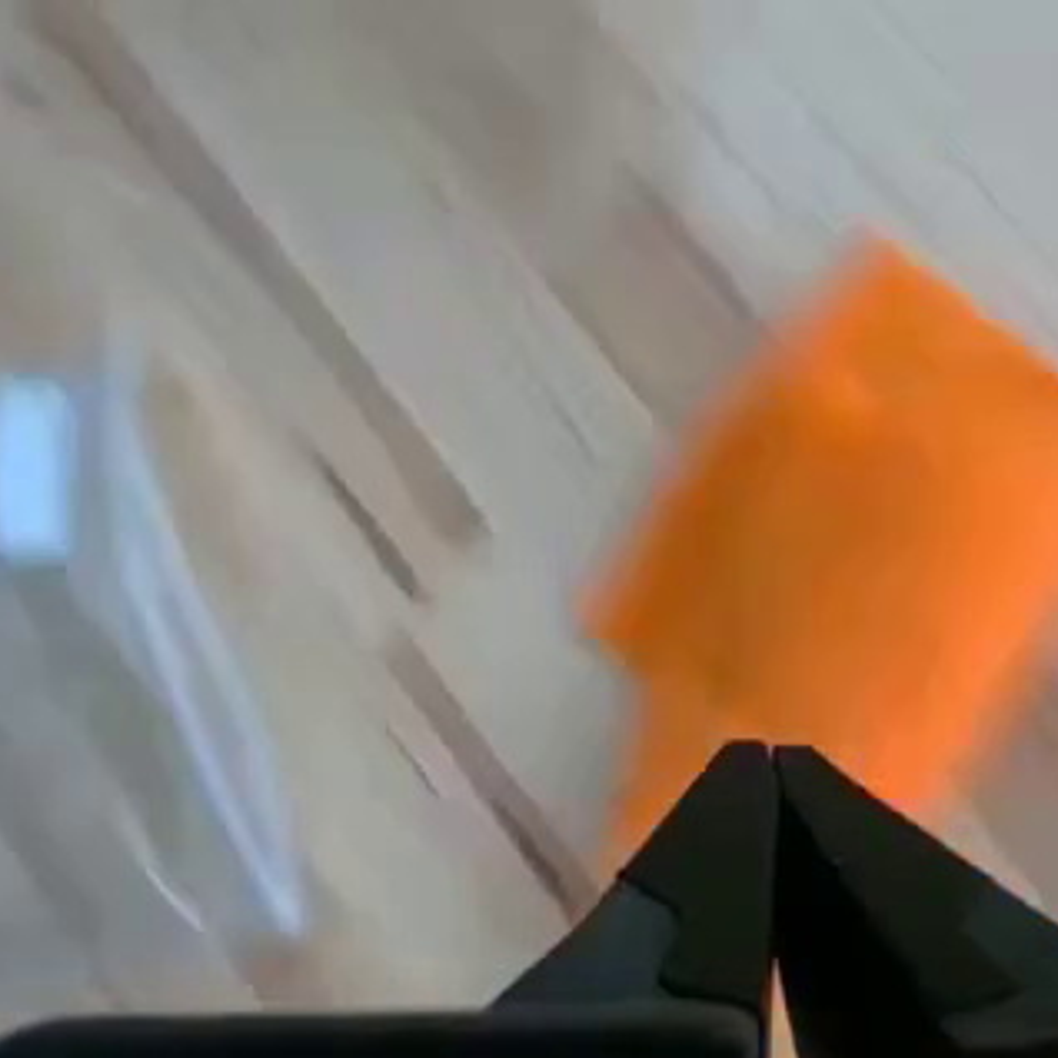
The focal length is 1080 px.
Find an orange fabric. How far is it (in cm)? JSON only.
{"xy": [863, 550], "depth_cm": 18.7}
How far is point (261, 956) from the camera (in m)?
0.269
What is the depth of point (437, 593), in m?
0.243
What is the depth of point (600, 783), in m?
0.232
